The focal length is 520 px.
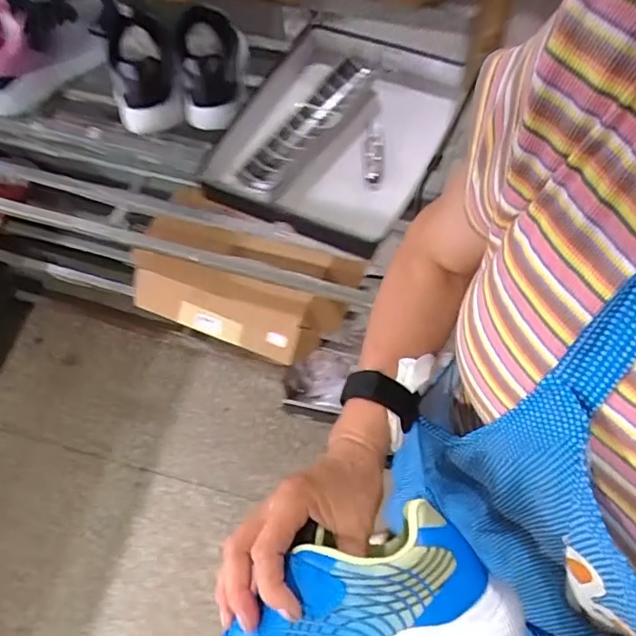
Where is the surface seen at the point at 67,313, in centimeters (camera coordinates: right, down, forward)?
(-71.4, -1.4, 147.9)

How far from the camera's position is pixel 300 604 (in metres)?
0.299

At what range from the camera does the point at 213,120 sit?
0.691 m

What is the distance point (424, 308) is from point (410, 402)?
72 millimetres

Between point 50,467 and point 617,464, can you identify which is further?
point 50,467

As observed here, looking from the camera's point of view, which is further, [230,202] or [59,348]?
[59,348]

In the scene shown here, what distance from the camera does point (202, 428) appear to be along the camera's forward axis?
4.416 feet

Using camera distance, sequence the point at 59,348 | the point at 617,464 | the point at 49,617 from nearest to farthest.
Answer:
the point at 617,464
the point at 49,617
the point at 59,348

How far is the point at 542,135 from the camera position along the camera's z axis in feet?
0.774

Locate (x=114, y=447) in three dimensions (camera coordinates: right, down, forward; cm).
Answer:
(-52.0, 33.0, 132.2)

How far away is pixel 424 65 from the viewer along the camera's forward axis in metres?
0.680

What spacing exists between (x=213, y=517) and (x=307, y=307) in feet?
1.976

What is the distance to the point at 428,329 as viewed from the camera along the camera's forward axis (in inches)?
15.45

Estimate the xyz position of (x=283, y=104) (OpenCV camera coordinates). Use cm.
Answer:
(-4.8, -29.6, 71.7)

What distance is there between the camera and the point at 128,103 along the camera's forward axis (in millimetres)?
672

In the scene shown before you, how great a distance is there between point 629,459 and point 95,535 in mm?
1264

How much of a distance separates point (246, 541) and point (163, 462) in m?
1.068

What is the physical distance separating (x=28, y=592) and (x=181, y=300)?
76.4 centimetres

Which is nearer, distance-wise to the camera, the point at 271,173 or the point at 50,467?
the point at 271,173

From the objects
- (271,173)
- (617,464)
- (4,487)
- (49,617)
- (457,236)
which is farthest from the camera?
(4,487)

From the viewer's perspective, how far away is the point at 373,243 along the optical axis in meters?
0.562

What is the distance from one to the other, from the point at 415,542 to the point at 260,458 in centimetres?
102.5

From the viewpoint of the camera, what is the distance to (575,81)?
0.217 meters
